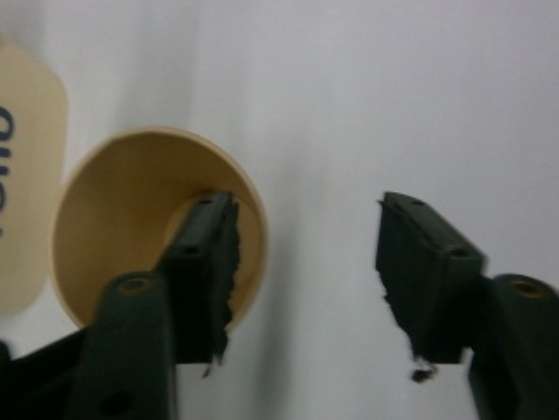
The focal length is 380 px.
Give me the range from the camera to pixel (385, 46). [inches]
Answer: 8.0 inches
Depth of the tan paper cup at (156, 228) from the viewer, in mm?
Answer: 188 millimeters
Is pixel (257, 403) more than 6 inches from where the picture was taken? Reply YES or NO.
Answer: YES
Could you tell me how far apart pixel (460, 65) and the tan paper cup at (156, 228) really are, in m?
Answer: 0.178 meters
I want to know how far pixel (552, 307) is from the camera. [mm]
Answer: 65 millimeters
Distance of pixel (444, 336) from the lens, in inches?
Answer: 3.2 inches
